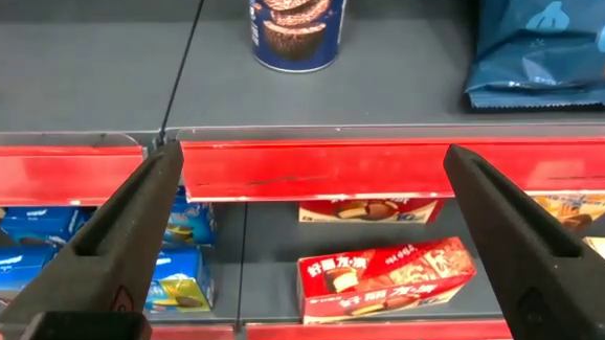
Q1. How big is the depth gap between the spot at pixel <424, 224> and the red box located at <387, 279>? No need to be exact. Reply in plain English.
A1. With the red box located at <387, 279> set to zero depth, the spot at pixel <424, 224> sits at 164mm.

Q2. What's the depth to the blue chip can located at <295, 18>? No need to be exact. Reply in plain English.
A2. In this image, the depth of the blue chip can located at <295, 18> is roughly 215mm.

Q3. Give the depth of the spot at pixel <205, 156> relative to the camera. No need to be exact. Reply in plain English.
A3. The spot at pixel <205, 156> sits 205mm from the camera.

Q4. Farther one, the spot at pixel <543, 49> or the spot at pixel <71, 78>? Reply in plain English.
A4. Of the two, the spot at pixel <543, 49> and the spot at pixel <71, 78>, the farther is the spot at pixel <71, 78>.

